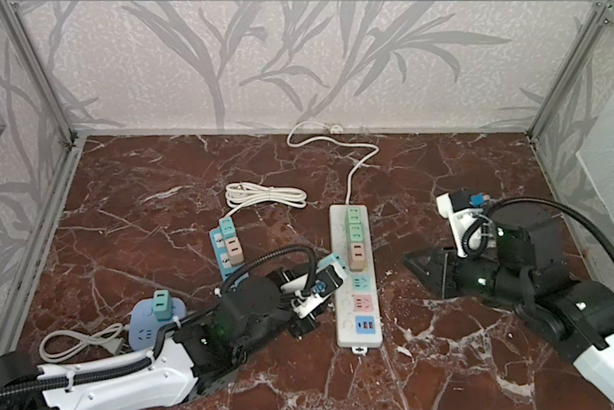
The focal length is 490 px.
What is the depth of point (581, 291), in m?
0.532
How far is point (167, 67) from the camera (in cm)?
114.2
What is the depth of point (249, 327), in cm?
61.1
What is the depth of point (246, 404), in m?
0.837
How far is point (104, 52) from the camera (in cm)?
110.5
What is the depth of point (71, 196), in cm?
112.7
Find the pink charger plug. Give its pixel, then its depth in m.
(234, 247), 0.957 m
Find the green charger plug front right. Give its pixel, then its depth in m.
(353, 220), 0.998 m
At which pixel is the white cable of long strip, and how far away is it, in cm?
(377, 149), 118.5 cm
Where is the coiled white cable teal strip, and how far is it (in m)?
(237, 194), 1.092 m
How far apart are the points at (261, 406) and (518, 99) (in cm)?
93.9
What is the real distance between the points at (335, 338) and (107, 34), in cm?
78.9
